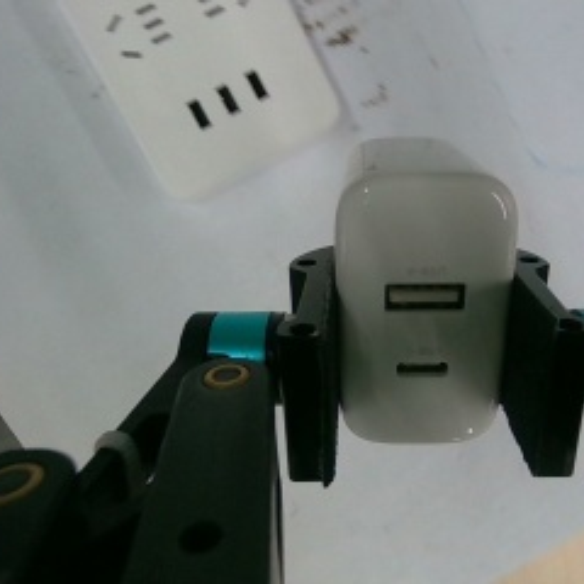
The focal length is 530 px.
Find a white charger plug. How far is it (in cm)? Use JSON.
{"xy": [424, 246], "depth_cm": 9.5}
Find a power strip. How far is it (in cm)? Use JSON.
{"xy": [210, 71], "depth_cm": 22.9}
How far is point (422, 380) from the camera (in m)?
0.105
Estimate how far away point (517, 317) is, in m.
0.098
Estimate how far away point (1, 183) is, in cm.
25.1
